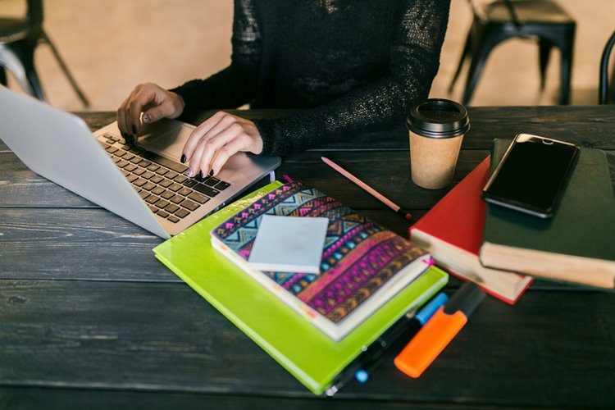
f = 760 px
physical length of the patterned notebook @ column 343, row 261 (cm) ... 18.6
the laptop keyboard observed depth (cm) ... 92.9
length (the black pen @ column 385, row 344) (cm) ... 14.2
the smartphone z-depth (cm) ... 79.1
